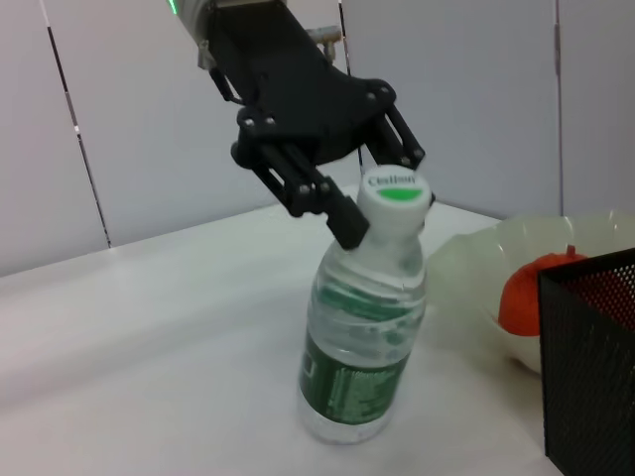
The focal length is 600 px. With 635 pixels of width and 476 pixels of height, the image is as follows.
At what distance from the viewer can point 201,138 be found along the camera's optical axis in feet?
2.851

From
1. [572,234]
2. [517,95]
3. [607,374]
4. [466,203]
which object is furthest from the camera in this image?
[466,203]

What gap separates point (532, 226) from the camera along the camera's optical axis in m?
0.522

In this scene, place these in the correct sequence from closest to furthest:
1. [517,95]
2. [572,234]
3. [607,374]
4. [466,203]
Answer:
[607,374] < [572,234] < [517,95] < [466,203]

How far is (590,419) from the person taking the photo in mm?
274

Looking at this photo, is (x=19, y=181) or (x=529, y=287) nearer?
(x=529, y=287)

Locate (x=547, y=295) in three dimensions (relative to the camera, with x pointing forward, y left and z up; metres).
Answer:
(0.284, -0.105, -0.026)

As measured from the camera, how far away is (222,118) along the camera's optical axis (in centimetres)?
87.3

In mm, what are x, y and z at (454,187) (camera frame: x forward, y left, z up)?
(778, -169, 67)

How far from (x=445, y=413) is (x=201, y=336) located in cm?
24.0

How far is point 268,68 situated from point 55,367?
0.352 metres

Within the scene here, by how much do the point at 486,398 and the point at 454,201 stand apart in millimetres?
431

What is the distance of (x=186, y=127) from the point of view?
856 millimetres

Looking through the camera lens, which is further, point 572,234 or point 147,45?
point 147,45

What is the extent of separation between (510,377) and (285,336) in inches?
7.43

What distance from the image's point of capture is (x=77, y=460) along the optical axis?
388 millimetres

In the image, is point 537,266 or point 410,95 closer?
point 537,266

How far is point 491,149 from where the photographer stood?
0.698 metres

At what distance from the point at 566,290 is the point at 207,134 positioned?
2.247ft

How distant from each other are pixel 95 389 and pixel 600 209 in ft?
1.563

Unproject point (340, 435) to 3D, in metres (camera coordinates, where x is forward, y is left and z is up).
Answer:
(0.352, -0.010, -0.115)

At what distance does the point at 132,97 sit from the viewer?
81.9cm

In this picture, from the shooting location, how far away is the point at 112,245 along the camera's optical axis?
33.80 inches
